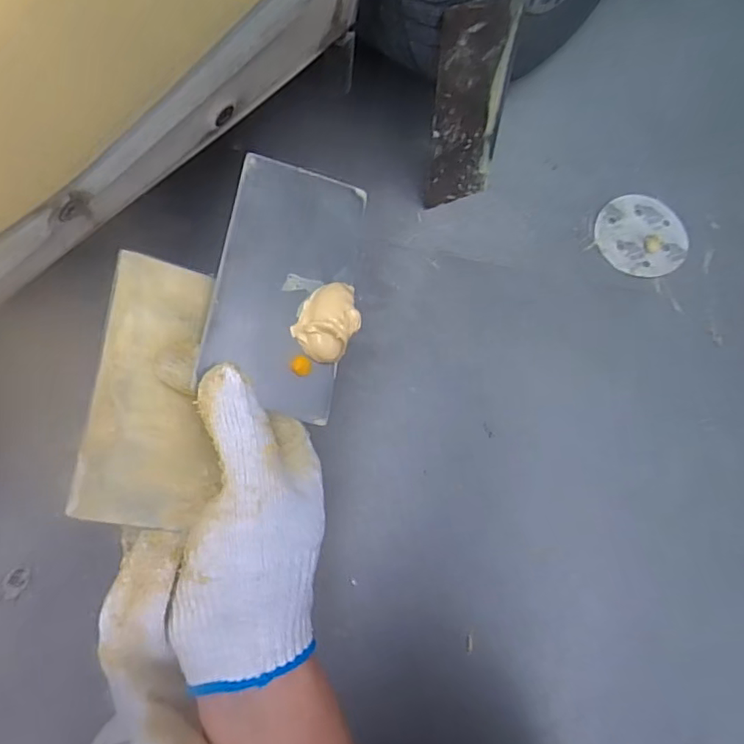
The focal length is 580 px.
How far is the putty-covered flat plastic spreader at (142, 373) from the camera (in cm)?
27.7
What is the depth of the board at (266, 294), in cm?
30.6
